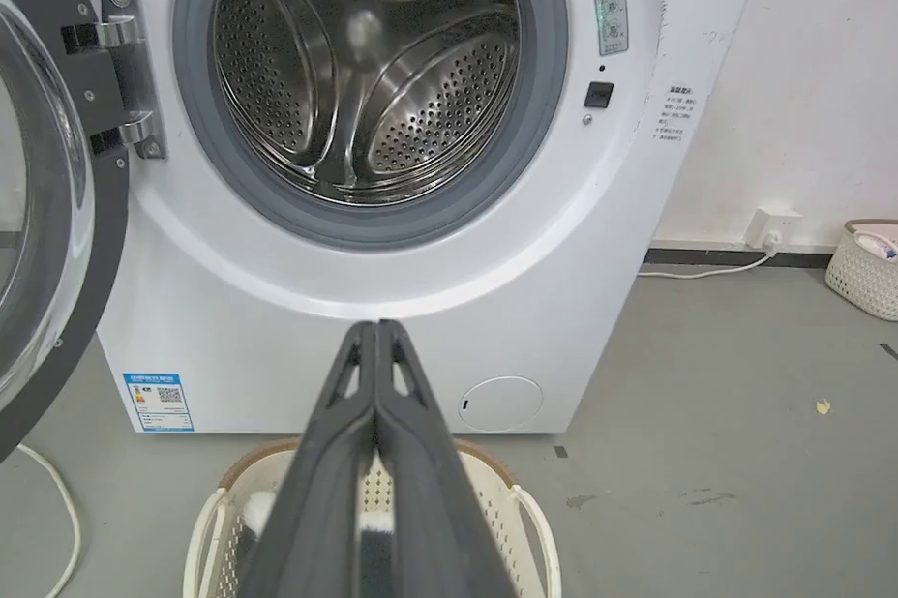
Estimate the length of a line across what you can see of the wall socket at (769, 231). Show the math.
True size ≈ 11.8 cm
Edge pixels: (761, 250), (783, 203)
Size in pixels = √((783 - 761)² + (250 - 203)²) = 52 px
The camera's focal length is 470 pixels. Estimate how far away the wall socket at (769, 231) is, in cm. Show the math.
Distance = focal length × true size / size in pixels = 470 × 11.8 / 52 = 106.7 cm
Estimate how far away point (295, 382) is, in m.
0.595
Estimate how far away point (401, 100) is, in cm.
75.9
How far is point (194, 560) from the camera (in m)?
0.373
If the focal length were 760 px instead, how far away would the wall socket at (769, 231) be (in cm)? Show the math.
Distance = focal length × true size / size in pixels = 760 × 11.8 / 52 = 172.5 cm
